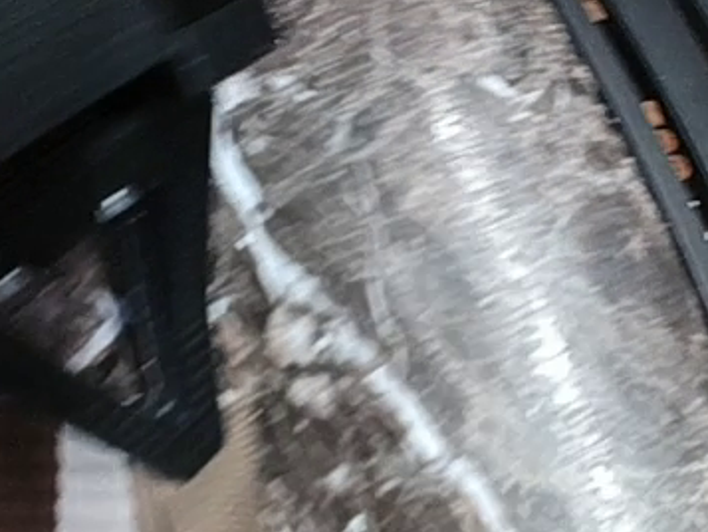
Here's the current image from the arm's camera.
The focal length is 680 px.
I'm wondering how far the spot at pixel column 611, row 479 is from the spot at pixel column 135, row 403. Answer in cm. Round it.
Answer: My estimate is 11 cm.
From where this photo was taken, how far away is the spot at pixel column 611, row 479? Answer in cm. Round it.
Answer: Roughly 14 cm.
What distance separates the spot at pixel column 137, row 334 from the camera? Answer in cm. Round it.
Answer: Maybe 12 cm.
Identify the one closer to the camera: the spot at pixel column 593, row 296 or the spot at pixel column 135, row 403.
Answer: The spot at pixel column 135, row 403 sits closer.
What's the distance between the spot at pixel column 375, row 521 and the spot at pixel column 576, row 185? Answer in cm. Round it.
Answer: About 9 cm apart.
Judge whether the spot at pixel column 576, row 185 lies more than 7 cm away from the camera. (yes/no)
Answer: yes
